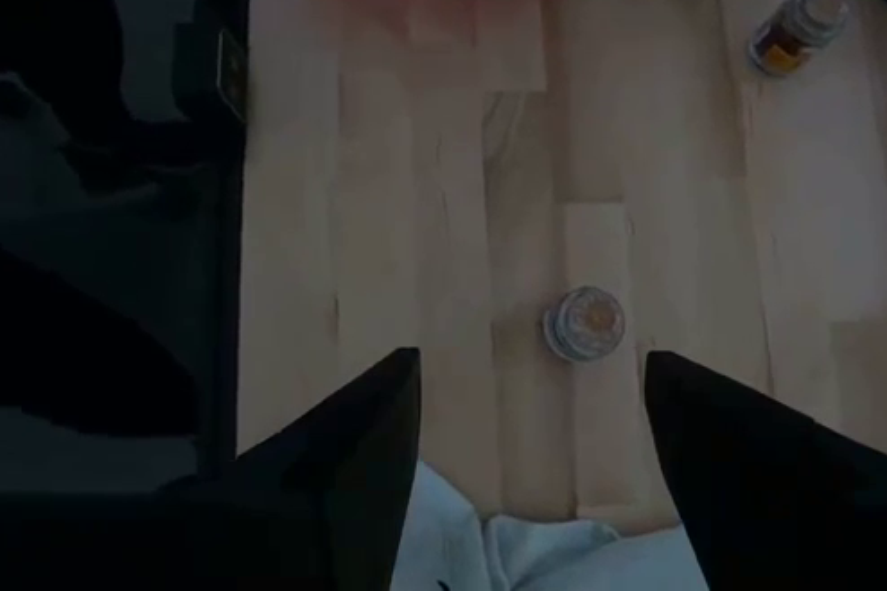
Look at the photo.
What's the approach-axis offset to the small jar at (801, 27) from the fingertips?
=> The small jar at (801, 27): 0.31 metres.
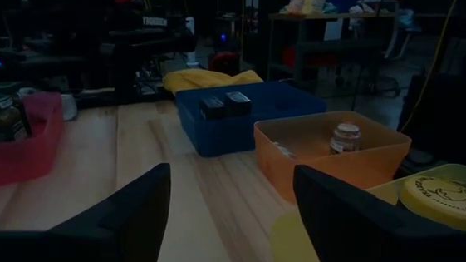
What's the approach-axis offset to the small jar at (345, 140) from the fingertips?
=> The small jar at (345, 140): 0.28 metres.
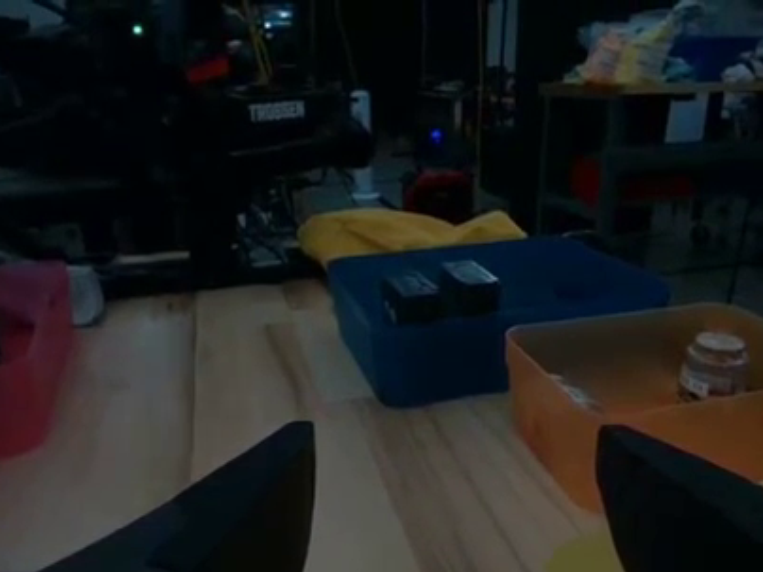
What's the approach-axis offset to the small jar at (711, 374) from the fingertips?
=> The small jar at (711, 374): 0.28 metres.
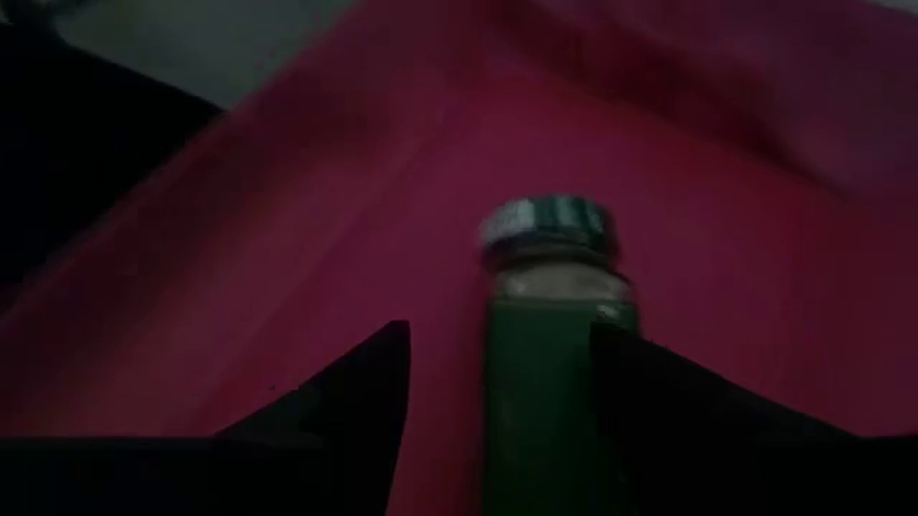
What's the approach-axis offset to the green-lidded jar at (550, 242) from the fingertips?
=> The green-lidded jar at (550, 242): 0.03 metres.
